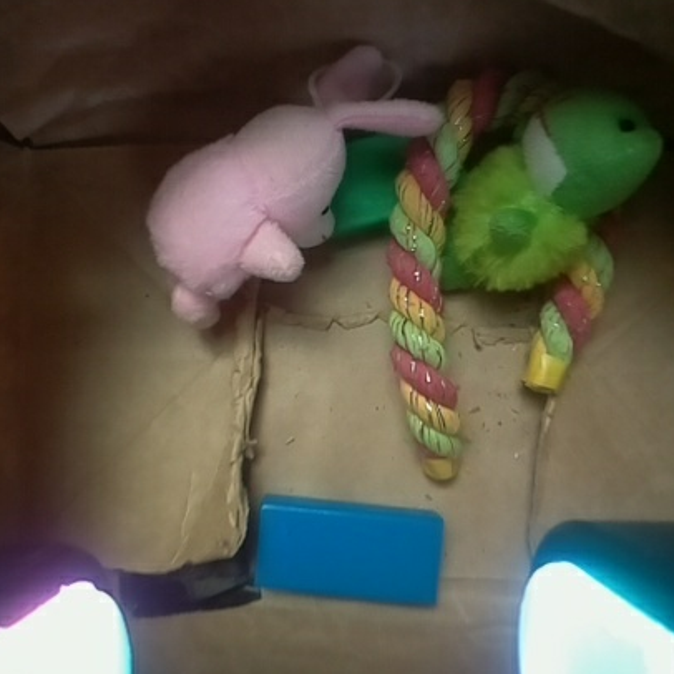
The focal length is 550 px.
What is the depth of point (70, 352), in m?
0.208
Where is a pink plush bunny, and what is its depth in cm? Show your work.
Pixel: (248, 203)
Edges: (163, 267), (420, 101)
Size in the image = sqrt((420 - 163)**2 + (267 - 101)**2) = 306 px
Actual size ~ 8.8 cm
Depth = focal length * actual size / size in the image = 550 * 8.8 / 306 = 15.8 cm
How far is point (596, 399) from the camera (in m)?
0.191
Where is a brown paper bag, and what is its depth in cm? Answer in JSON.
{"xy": [45, 394], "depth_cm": 20.8}
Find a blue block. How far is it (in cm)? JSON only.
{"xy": [349, 548], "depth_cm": 18.9}
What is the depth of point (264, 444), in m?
0.203
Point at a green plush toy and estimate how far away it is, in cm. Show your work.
Pixel: (551, 203)
Edges: (493, 151), (587, 245)
Size in the image = sqrt((587 - 493)**2 + (245 - 151)**2) = 133 px
Actual size ~ 4.0 cm
Depth = focal length * actual size / size in the image = 550 * 4.0 / 133 = 16.5 cm
